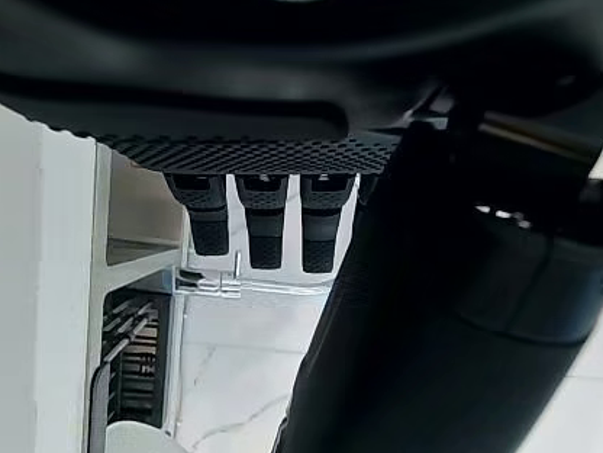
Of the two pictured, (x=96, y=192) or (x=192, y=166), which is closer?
(x=192, y=166)

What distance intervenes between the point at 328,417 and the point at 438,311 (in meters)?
0.029

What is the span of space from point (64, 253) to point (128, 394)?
1.520 feet

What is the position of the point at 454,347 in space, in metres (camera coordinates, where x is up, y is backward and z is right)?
(-0.017, -0.061, 0.022)

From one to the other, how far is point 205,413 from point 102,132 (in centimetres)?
87.9

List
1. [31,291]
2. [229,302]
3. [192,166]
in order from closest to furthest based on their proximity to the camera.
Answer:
[192,166] → [31,291] → [229,302]

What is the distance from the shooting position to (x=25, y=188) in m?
0.260

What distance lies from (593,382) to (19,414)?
2.936 feet

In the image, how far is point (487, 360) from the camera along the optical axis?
6.1cm

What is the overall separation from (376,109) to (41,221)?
10.22 inches

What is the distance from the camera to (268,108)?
63mm

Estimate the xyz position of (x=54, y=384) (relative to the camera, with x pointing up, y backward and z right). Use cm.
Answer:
(-10.2, -27.5, -15.9)

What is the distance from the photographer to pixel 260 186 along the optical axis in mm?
145

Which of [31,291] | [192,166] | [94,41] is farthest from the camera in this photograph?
[31,291]

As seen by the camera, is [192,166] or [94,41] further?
[192,166]

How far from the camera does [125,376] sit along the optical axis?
2.134 feet

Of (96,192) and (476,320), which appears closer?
(476,320)

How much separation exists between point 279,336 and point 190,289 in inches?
8.15

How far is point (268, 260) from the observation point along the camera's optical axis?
0.633 ft

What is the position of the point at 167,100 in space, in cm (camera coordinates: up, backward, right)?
(1.7, -6.3, -1.9)

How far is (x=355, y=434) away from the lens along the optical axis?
0.071 m

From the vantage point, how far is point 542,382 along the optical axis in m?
0.062

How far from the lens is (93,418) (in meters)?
0.336
